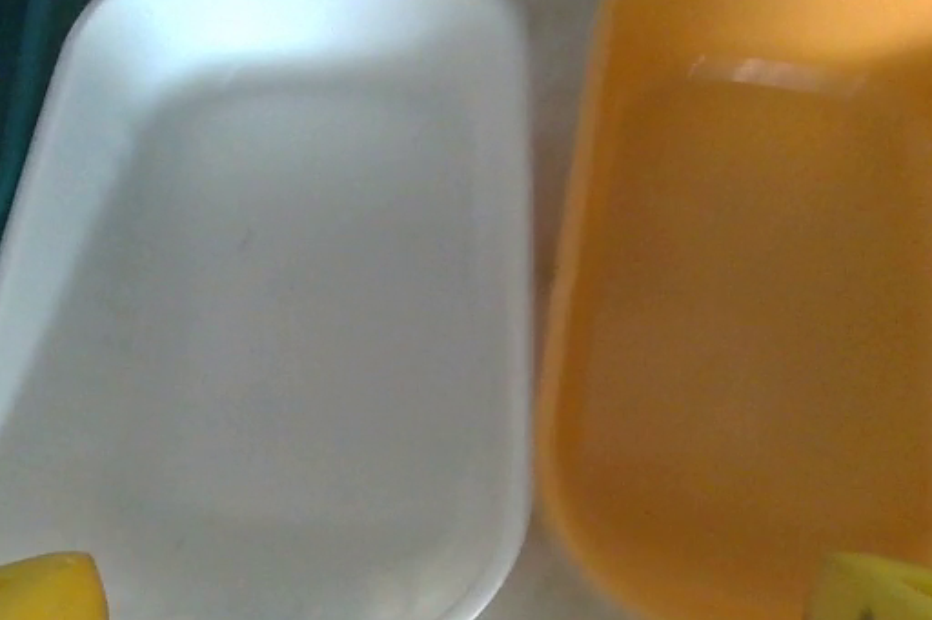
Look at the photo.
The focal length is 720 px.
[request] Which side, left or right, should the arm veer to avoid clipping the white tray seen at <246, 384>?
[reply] right
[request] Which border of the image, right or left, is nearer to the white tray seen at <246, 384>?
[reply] left
